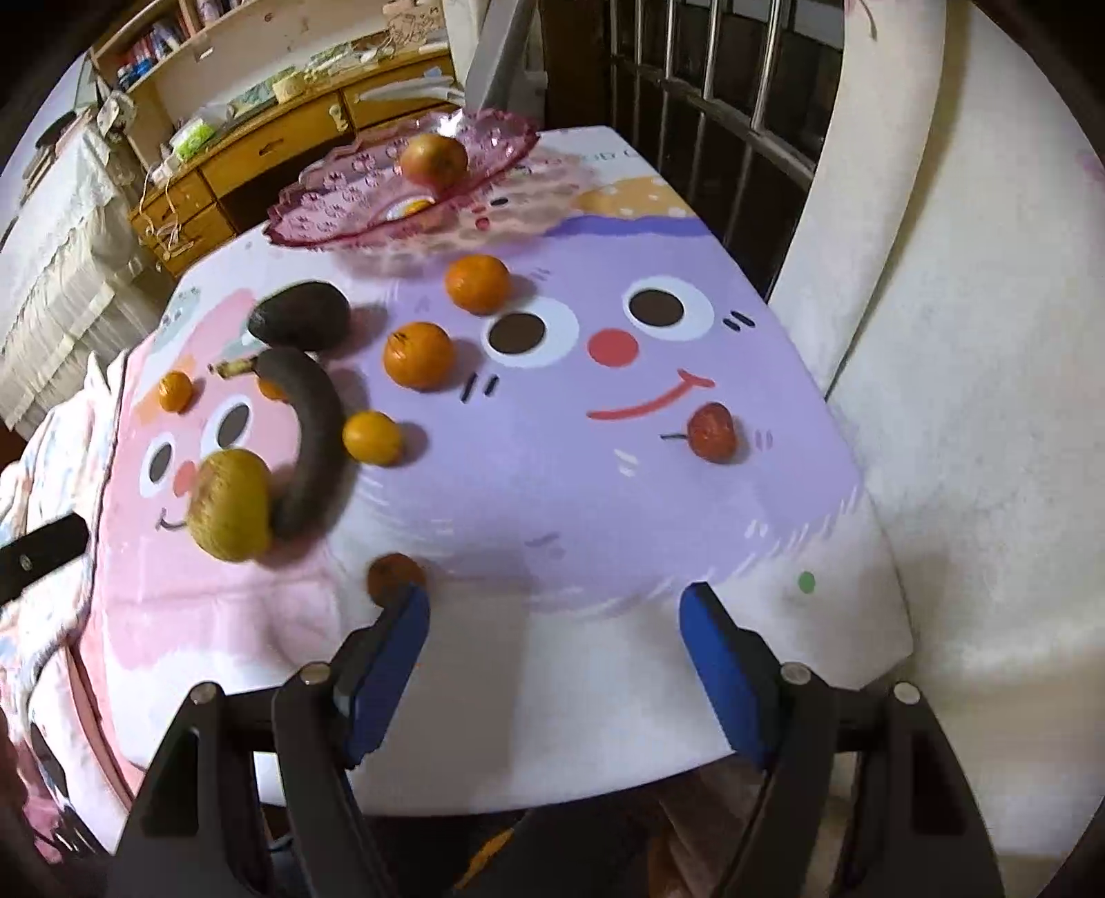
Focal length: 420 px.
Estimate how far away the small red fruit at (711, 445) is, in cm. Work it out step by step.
Actual size ≈ 3.2 cm
Endpoints: (690, 417), (725, 464)
Apparent size = sqrt((725 - 690)^2 + (464 - 417)^2) = 59 px
Distance from the camera = focal length * actual size / apparent size = 420 * 3.2 / 59 = 22.8 cm
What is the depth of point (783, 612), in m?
0.195
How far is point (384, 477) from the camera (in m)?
0.241
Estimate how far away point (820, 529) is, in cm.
21.0
